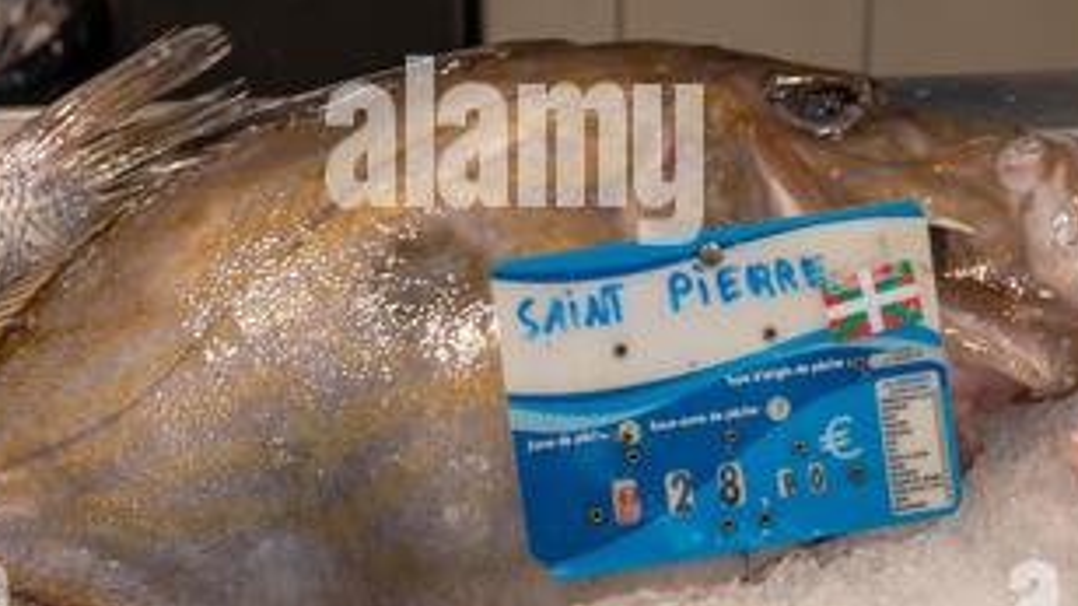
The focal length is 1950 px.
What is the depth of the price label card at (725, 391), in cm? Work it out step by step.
Edge pixels: (510, 424), (947, 359)
True size ≈ 17.3 cm
Size in pixels = sqrt((947 - 510)^2 + (424 - 359)^2) = 442 px
Depth = focal length * true size / size in pixels = 1950 * 17.3 / 442 = 76.3 cm
